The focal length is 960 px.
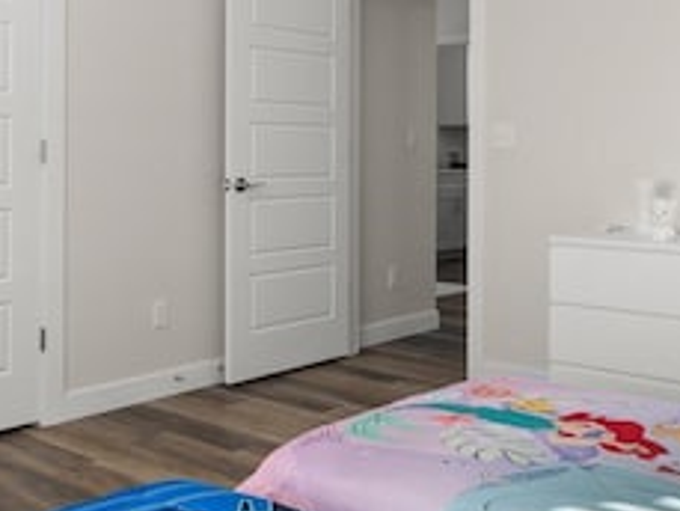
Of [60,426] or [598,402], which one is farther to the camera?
[60,426]

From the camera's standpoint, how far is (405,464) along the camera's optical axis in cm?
190

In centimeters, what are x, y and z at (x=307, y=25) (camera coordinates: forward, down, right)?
(477, -116, -16)

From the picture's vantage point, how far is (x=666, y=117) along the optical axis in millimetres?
3901

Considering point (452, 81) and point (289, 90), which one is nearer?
point (289, 90)

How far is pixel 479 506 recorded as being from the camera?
1696 mm

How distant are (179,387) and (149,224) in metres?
0.76

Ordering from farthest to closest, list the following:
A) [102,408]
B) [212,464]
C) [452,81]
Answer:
[452,81] → [102,408] → [212,464]

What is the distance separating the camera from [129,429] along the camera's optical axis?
403cm

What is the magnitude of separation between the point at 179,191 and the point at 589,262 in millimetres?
1885

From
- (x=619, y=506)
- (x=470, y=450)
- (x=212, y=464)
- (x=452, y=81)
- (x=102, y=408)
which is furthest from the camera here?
(x=452, y=81)

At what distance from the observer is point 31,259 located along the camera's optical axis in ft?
13.1

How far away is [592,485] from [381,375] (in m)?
3.11

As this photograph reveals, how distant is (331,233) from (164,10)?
1.45 metres

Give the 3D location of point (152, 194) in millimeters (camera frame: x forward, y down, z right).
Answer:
(4376, -287, -823)

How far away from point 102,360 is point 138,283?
0.35m

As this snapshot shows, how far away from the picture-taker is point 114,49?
4142 millimetres

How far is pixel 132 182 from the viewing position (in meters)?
4.29

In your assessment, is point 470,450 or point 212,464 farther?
point 212,464

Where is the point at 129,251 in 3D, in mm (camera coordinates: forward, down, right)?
(4326, -39, -907)

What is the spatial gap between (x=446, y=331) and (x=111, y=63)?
269 cm

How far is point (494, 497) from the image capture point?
172 cm

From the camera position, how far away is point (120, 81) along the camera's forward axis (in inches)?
165
